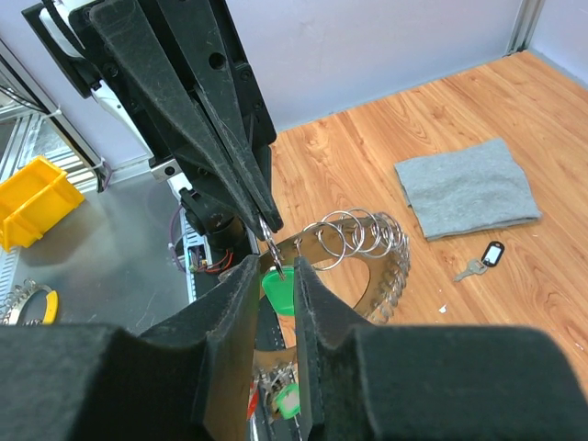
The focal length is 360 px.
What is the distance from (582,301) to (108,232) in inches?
30.81

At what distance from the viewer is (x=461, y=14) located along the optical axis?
2.501 feet

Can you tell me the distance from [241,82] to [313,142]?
568mm

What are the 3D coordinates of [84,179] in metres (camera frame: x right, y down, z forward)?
(-0.471, -0.088, 0.810)

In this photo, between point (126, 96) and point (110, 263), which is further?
point (110, 263)

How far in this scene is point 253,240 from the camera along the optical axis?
0.62m

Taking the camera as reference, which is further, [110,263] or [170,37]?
[110,263]

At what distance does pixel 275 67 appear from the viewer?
74.2 centimetres

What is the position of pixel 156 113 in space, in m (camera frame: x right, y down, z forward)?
(-0.068, -0.053, 0.181)

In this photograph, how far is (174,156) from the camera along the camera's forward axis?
0.20m

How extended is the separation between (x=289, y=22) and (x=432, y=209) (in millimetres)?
441

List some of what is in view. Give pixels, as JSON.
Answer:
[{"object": "green tag", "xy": [281, 287]}]

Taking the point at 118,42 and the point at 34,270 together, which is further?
the point at 34,270

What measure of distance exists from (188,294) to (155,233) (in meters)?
0.16

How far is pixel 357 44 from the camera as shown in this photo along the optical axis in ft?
2.46

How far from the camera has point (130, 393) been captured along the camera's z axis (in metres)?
0.04

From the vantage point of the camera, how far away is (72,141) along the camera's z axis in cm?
72.5

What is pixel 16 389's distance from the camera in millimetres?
30
